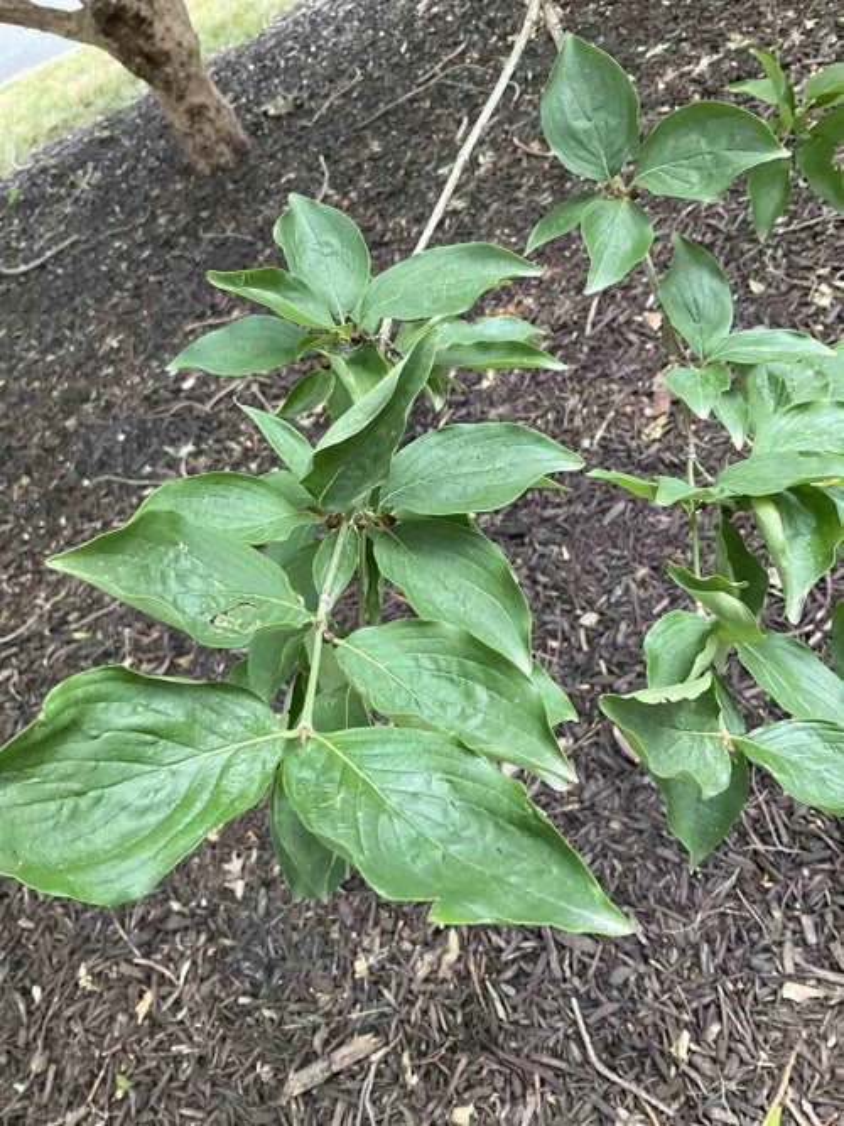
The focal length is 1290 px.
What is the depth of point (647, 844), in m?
0.678
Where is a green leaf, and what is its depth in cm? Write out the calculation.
Pixel: (443, 829)
Endpoints: (291, 755), (628, 927)
Span in pixels = sqrt((628 - 291)**2 + (927 - 755)**2) = 378 px
Real span ~ 9.5 cm
Distance = focal length * real span / span in pixels = 1290 * 9.5 / 378 = 32.4 cm
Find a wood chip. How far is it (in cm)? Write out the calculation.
Pixel: (330, 1066)
Endpoints: (282, 1093), (382, 1037)
Span in pixels = sqrt((382 - 282)**2 + (1093 - 1037)**2) = 115 px
Real span ~ 5.9 cm
Distance = focal length * real span / span in pixels = 1290 * 5.9 / 115 = 66.2 cm
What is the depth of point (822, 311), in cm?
79.7
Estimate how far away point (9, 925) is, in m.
0.772
